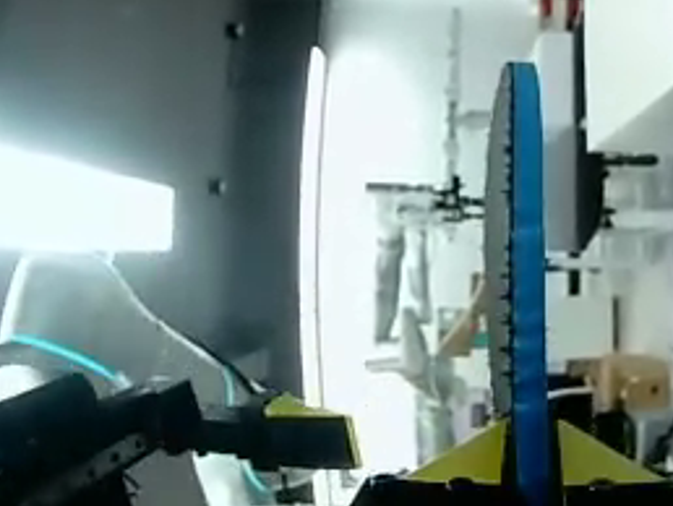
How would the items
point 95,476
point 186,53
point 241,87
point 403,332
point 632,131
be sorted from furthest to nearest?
point 241,87
point 186,53
point 403,332
point 632,131
point 95,476

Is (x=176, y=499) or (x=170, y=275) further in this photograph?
(x=170, y=275)

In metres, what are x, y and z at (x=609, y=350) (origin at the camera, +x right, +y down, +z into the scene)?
(1.873, 0.715, 3.495)

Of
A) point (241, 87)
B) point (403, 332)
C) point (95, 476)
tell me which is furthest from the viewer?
point (241, 87)

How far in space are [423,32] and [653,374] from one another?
3.514 m

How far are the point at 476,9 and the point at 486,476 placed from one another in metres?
5.083

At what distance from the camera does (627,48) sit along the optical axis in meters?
0.485

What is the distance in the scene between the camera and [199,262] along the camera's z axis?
4621mm

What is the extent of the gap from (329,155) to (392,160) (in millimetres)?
572

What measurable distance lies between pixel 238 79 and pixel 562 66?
3.920m

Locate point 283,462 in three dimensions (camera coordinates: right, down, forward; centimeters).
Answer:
(-2.5, 7.8, 20.2)

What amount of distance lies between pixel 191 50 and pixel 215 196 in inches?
50.23

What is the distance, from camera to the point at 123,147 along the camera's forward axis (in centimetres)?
355.5

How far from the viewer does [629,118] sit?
1.596 ft

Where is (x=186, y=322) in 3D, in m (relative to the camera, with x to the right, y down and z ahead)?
(-1.250, 0.546, 4.383)

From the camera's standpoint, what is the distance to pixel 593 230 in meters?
1.447

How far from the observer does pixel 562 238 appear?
165.3cm

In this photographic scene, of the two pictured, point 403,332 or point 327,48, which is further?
point 327,48

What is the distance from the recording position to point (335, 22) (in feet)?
16.075

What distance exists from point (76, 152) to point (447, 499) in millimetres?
3478

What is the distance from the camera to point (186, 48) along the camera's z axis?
414.1 cm

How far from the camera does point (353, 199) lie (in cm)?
477.0

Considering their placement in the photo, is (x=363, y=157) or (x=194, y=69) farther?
(x=363, y=157)
